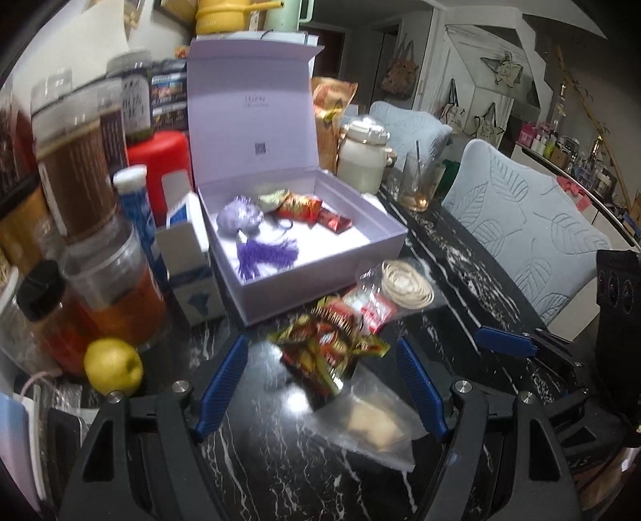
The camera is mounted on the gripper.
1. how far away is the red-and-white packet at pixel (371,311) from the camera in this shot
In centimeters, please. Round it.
26 cm.
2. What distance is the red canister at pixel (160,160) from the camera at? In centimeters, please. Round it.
20 cm.
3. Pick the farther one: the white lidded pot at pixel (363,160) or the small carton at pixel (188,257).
The white lidded pot.
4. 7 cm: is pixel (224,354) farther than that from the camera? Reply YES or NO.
YES.
